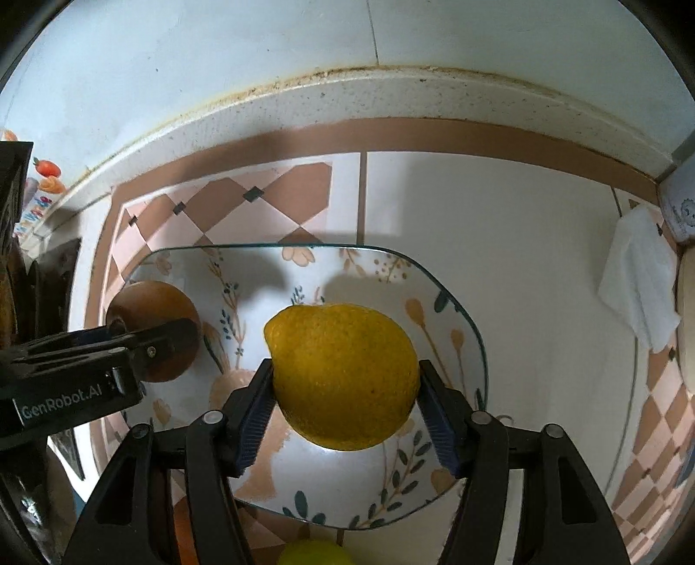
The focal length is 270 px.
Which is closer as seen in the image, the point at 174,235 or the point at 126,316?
the point at 126,316

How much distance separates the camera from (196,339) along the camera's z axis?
0.142 m

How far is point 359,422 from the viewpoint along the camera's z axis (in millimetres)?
84

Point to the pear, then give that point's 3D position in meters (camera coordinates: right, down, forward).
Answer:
(147, 304), at (-0.108, 0.005, 0.118)

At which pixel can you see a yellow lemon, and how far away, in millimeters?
(342,373), 83 millimeters

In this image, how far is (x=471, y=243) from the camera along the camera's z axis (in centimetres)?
15.0

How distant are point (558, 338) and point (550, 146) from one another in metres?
0.154

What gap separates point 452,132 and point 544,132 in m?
0.088

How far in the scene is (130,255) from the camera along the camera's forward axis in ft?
0.686

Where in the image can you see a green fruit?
(313, 553)

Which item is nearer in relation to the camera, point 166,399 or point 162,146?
point 166,399

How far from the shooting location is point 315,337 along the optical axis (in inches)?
3.43

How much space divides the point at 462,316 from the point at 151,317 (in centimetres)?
15.9

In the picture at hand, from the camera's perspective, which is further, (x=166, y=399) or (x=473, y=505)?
(x=166, y=399)

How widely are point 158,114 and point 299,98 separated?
14.0 cm

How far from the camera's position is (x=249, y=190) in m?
0.187

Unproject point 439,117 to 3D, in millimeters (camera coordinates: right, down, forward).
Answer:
(73, -138, 166)

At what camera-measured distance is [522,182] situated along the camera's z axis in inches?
5.83

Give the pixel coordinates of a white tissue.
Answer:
[639,278]

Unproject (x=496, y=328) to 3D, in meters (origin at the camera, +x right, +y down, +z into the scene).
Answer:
(0.088, 0.020, 0.139)

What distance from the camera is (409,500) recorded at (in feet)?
0.357
